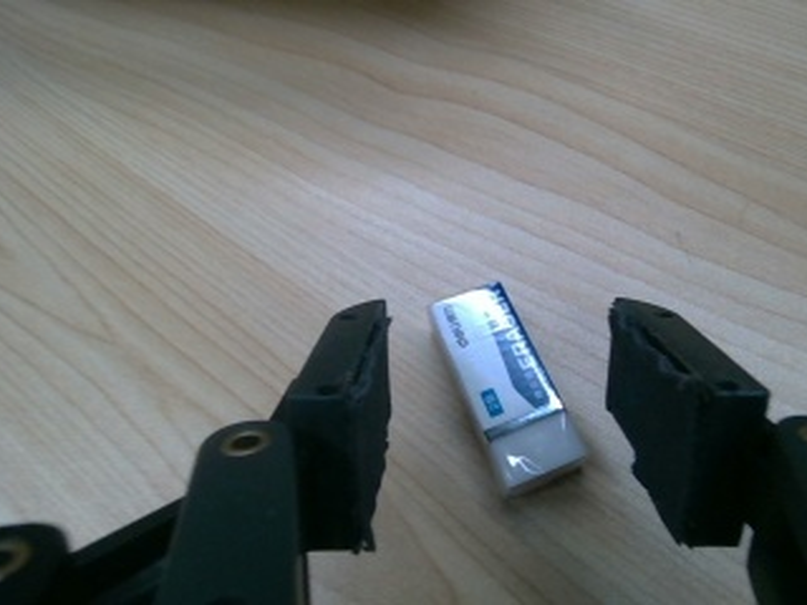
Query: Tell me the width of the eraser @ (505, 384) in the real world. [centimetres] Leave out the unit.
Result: 1.8
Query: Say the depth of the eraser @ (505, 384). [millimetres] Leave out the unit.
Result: 112
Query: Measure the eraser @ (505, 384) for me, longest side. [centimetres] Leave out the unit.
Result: 4.3
